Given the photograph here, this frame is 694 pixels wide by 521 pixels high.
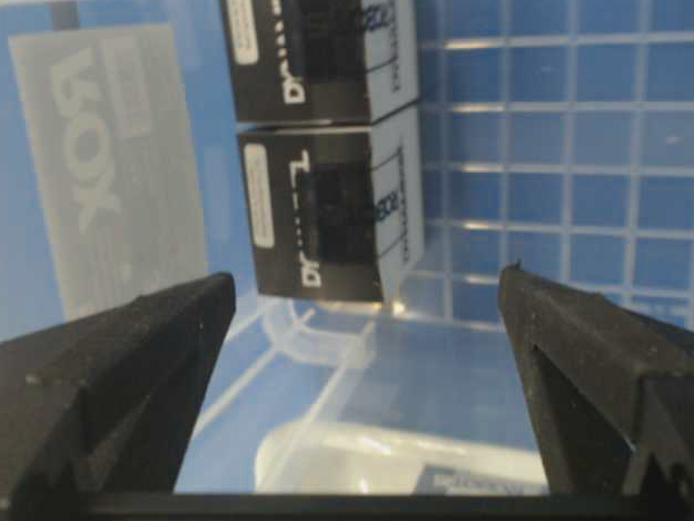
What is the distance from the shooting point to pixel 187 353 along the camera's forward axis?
131mm

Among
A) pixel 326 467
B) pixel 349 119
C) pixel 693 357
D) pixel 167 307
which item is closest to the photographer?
pixel 693 357

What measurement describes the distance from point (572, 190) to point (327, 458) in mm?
139

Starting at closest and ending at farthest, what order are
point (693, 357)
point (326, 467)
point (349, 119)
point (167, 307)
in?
point (693, 357), point (167, 307), point (349, 119), point (326, 467)

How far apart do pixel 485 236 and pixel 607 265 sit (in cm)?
4.5

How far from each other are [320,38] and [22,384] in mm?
152

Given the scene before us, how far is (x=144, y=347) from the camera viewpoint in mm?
109

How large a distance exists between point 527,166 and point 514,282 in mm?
130

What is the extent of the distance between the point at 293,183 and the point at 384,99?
0.039 metres

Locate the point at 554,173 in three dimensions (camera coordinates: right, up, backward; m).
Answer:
(0.074, 0.031, -0.259)

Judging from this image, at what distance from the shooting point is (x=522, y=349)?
0.456ft

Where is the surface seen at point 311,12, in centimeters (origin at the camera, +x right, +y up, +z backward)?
(-1.0, 7.2, -21.2)

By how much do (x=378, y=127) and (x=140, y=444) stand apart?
137 millimetres

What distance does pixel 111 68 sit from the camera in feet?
0.633

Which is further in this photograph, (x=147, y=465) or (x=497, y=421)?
(x=497, y=421)

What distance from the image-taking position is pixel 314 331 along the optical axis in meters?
0.310

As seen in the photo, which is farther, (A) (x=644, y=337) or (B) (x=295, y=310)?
(B) (x=295, y=310)

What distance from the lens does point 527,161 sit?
261 mm

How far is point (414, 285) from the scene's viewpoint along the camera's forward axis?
0.954ft

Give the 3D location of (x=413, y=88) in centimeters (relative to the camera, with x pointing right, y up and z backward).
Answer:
(2.3, 6.1, -25.6)

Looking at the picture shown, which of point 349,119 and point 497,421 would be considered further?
point 497,421

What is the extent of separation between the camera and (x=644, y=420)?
0.090 meters

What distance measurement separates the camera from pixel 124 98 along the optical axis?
19.7cm
